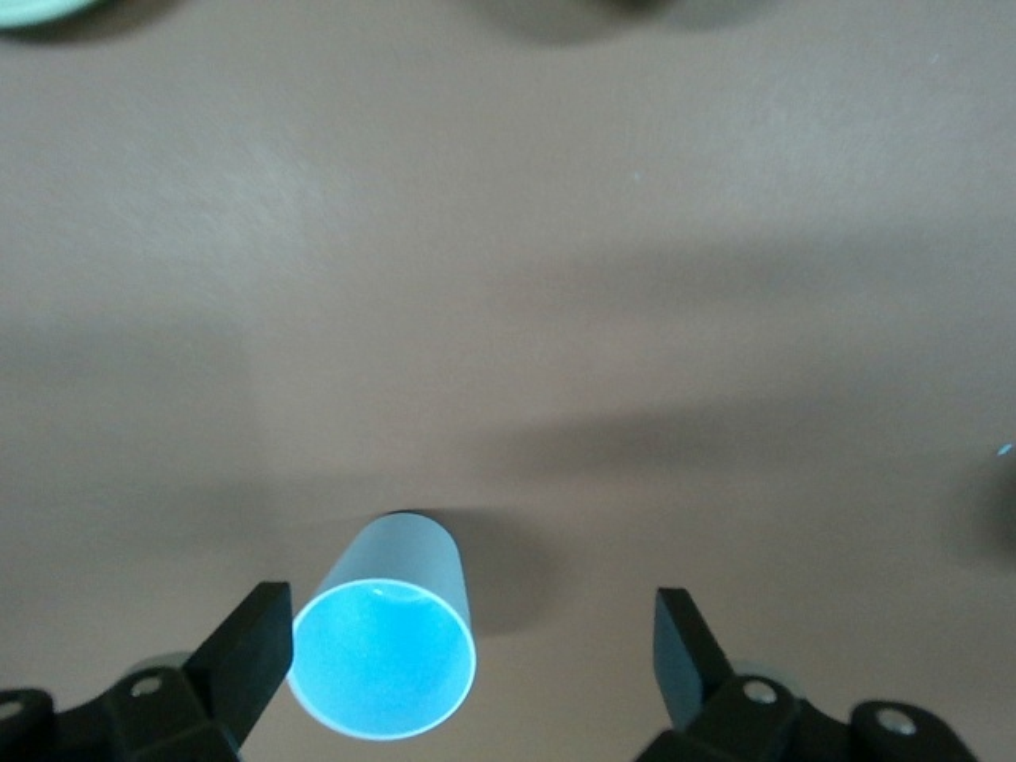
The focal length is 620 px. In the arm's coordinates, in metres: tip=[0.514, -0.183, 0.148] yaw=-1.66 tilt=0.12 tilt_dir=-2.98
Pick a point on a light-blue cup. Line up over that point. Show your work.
Light-blue cup: at (383, 670)
Going straight down, the gripper lands at: (483, 447)
Offset right in the image ≈ -0.047 m
Offset up in the image ≈ -0.090 m
Image right, in the arm's axes = (cos(yaw), sin(yaw)) = (cos(-1.66), sin(-1.66)) = (-0.089, -0.996)
Image up, in the arm's axes = (-sin(yaw), cos(yaw)) = (0.996, -0.089)
Move = offset right × image right + offset up × image up = -0.047 × (-0.089, -0.996) + (-0.090) × (0.996, -0.089) = (-0.085, 0.055) m
Target = tip + move = (0.514, -0.183) + (-0.085, 0.055) = (0.429, -0.128) m
Distance to move = √((-0.085)² + 0.055²) = 0.101 m
Lined up before moving (within 0.02 m)? 0.101 ≥ 0.02, so no
